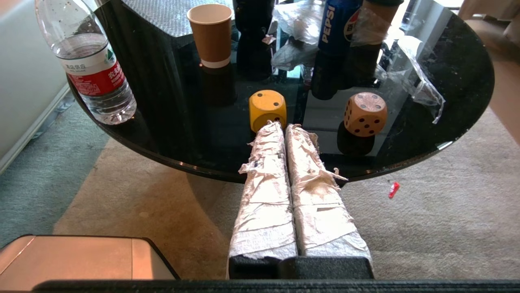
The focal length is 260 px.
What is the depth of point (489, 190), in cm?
83.1
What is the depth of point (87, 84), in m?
0.35
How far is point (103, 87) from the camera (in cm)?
35.6
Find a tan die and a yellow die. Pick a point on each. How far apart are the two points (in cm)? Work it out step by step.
Tan die: at (365, 114), depth ~ 36.4 cm
Yellow die: at (267, 108), depth ~ 36.0 cm
Difference across the image ~ 13.7 cm
Depth difference = 36.4 - 36.0 = 0.4 cm
Distance = sqrt(difference across the image**2 + depth difference**2) = sqrt(13.7**2 + 0.4**2) = 13.7 cm
